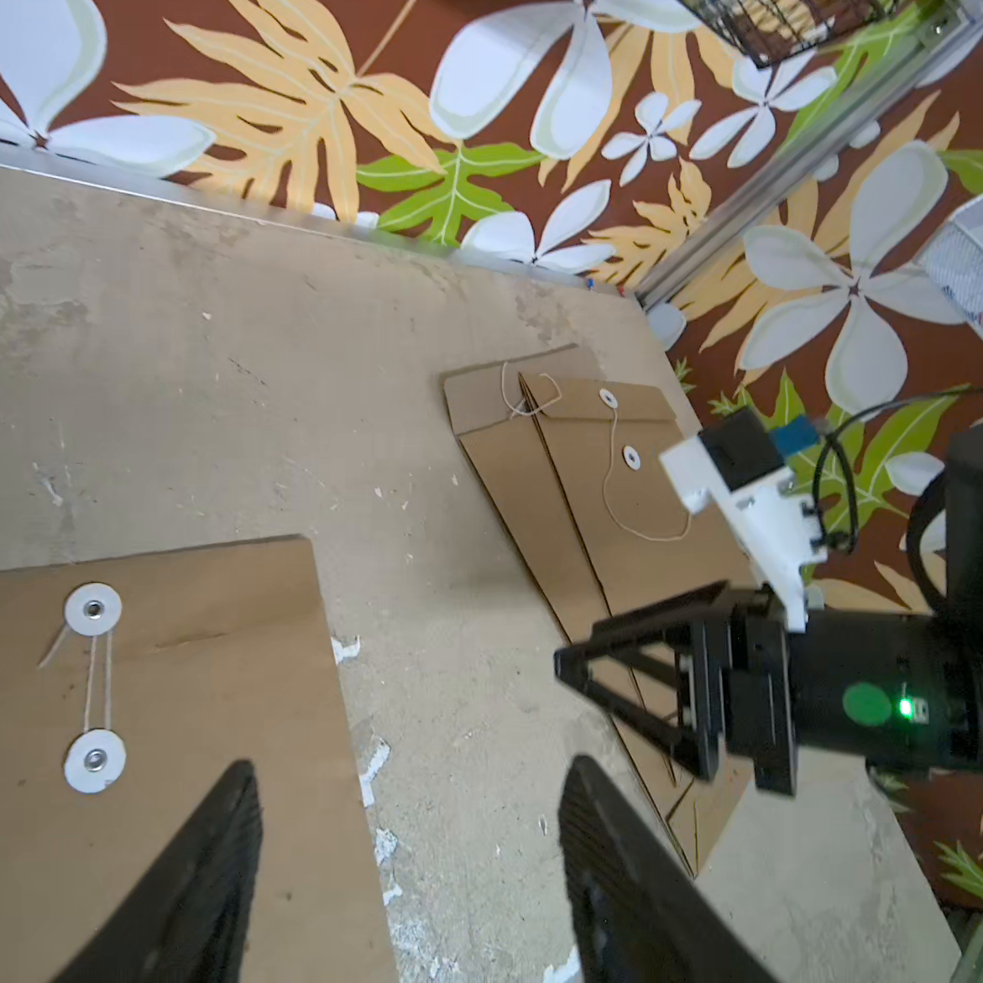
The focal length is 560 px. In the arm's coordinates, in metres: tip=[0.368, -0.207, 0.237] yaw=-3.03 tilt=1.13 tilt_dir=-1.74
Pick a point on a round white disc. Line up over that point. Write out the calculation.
Round white disc: pixel (92, 764)
Where the gripper would land: (170, 843)
Error right in the image ≈ -0.040 m
Error up in the image ≈ 0.027 m
Image right, in the arm's axes = (cos(yaw), sin(yaw)) = (cos(-3.03), sin(-3.03)) = (-0.994, -0.111)
Image up, in the arm's axes = (-sin(yaw), cos(yaw)) = (0.111, -0.994)
Move = error right * image right + error up * image up = -0.040 * (-0.994, -0.111) + 0.027 * (0.111, -0.994) = (0.043, -0.022) m
New position = tip + move = (0.368, -0.207) + (0.043, -0.022) = (0.411, -0.229) m
Length of the move = sqrt(0.043^2 + (-0.022)^2) = 0.048 m
Lined up before the move (within 0.02 m)? 0.048 >= 0.02, so no
